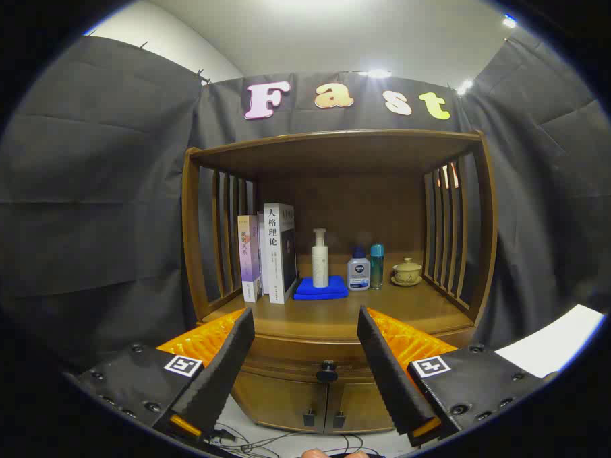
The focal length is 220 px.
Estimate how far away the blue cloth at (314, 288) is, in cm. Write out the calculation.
True span: about 12.1 cm
Edges: (297, 290), (345, 286)
Span in the image = sqrt((345 - 297)^2 + (290 - 286)^2) = 48 px
Depth = focal length * true span / span in the image = 220 * 12.1 / 48 = 55.5 cm
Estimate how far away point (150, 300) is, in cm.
68.2
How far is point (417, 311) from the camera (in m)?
0.40
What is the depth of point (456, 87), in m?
1.01
